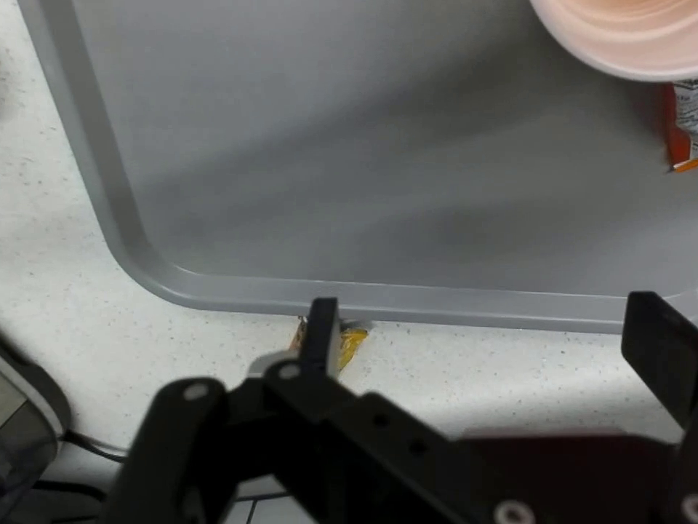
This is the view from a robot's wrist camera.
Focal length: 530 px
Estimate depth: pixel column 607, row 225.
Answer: 31.3 centimetres.
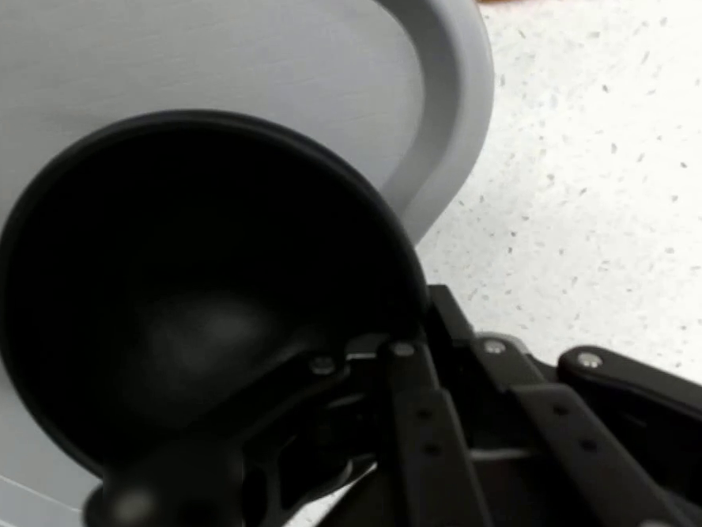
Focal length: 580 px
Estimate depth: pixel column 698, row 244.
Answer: 23.6 centimetres.
